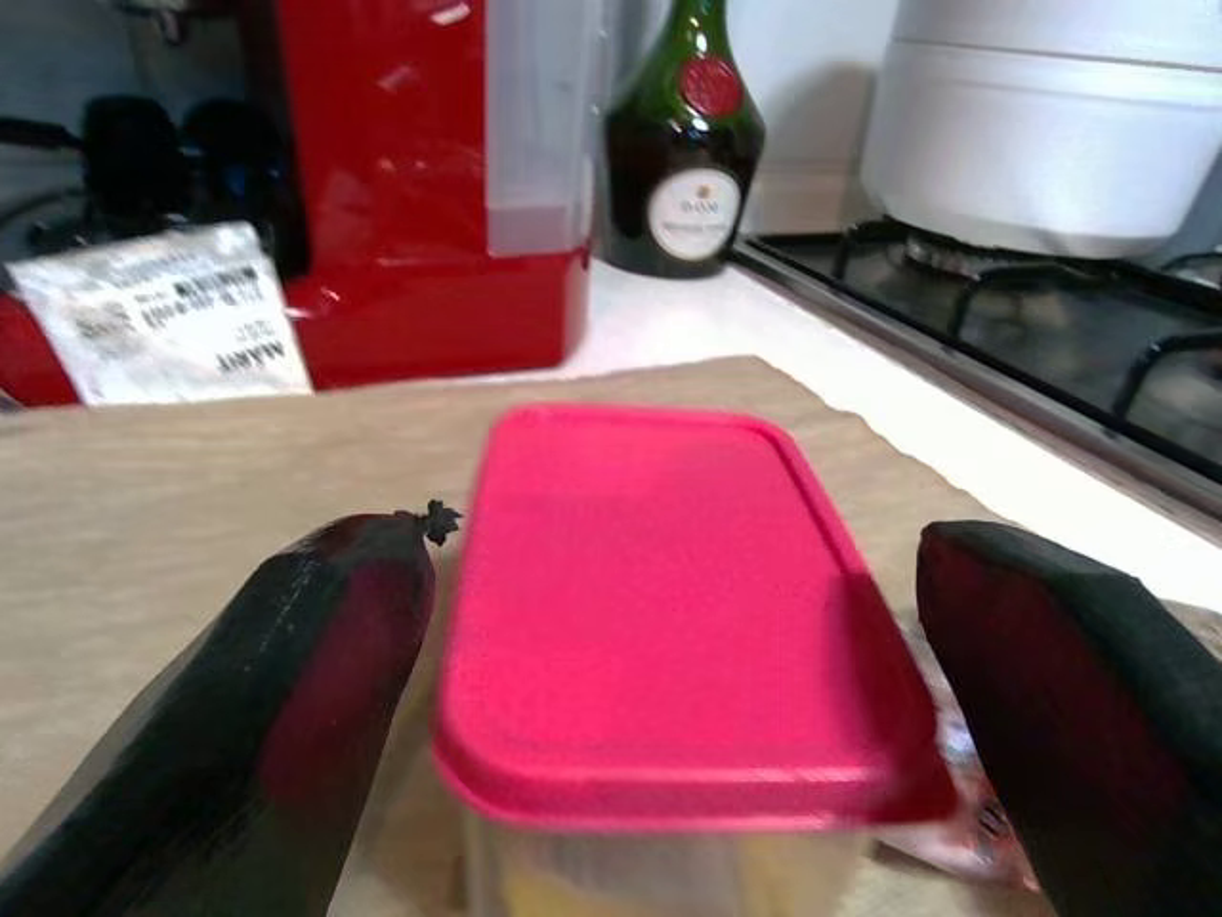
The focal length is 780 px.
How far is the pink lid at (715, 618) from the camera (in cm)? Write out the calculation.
Actual span: about 6.1 cm
Endpoints: (453, 618), (890, 618)
Span in the image = 890 - 453 = 437 px
Distance = focal length * actual span / span in the image = 780 * 6.1 / 437 = 10.9 cm
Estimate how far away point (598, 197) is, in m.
0.478
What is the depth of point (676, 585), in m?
0.113
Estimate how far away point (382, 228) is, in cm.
27.9
